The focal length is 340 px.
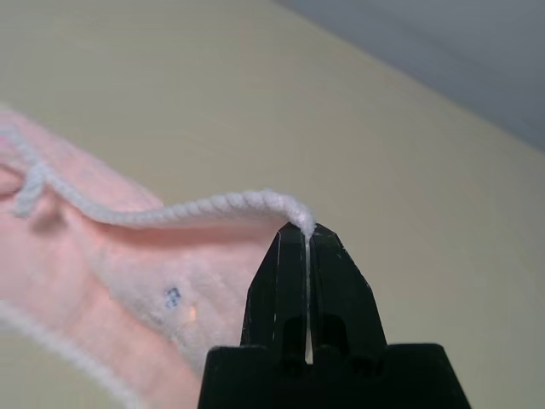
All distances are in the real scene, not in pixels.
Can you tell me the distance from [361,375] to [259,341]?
2.3 cm

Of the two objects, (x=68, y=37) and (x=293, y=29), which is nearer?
(x=68, y=37)

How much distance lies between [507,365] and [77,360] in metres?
0.371

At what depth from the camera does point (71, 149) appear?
0.313 metres

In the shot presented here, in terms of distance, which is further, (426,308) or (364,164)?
(364,164)

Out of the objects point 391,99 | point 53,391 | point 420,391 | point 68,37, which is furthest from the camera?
point 391,99

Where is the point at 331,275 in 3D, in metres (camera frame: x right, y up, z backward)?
(0.018, -0.019, -0.091)

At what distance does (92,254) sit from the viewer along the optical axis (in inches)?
8.42

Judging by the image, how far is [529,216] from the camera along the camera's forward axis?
1.840 ft

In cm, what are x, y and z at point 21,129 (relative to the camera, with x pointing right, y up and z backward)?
(-22.4, 7.0, -30.6)

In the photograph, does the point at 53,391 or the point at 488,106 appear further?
the point at 488,106

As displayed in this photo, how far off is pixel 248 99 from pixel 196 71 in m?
0.089

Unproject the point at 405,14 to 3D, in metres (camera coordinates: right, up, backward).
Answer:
(0.352, 0.479, -0.829)

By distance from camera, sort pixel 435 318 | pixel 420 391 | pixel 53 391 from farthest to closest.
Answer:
pixel 435 318 → pixel 53 391 → pixel 420 391

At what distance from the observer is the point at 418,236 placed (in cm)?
41.0

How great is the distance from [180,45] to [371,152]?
34.7cm

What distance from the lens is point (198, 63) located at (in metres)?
0.514

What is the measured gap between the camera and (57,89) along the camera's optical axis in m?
0.364

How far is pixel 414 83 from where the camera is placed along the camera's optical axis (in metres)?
0.834

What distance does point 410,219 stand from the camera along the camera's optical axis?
42.9 cm

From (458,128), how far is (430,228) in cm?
41.6

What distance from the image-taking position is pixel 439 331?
1.048 ft

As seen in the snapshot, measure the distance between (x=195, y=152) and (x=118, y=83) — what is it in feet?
0.471
